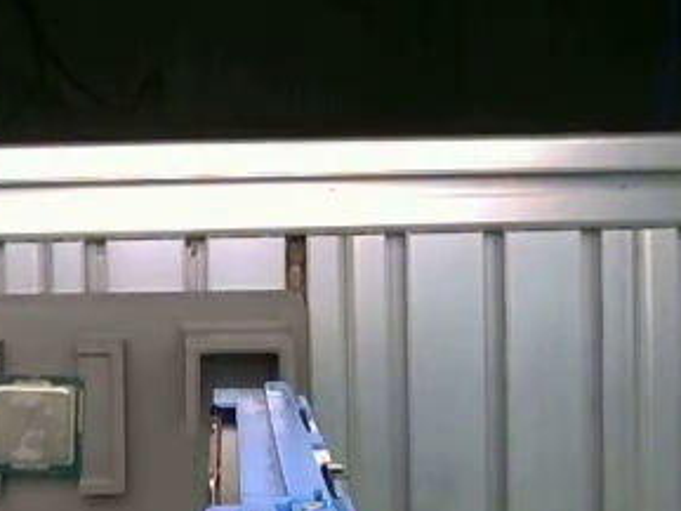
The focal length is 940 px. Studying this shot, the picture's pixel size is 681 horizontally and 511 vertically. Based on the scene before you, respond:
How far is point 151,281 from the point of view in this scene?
0.362m

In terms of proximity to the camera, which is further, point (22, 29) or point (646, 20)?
point (646, 20)

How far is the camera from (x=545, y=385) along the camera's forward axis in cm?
38.9

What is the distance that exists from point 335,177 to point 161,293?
0.272 feet

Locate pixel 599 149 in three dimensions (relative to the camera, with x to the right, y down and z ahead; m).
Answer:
(0.103, -0.043, 0.388)

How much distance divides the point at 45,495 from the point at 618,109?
1087mm

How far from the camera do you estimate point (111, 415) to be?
34.4 centimetres

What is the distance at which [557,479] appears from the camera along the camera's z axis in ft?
1.281

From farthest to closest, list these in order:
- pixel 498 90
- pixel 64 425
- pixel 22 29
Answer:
pixel 498 90, pixel 22 29, pixel 64 425

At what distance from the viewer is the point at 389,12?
4.014ft

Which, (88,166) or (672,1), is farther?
(672,1)

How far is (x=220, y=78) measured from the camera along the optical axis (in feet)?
3.904

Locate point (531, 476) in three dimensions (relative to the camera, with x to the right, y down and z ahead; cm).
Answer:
(7.6, 8.9, 38.9)

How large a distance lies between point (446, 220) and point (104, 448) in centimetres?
16.1

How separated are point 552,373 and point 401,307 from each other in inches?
2.63

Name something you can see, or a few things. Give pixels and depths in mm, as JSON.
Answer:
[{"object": "processor chip", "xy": [31, 427], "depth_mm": 338}, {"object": "disk", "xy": [265, 474], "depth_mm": 176}]

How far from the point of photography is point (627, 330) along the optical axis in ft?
1.291

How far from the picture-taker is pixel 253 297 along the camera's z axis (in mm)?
362
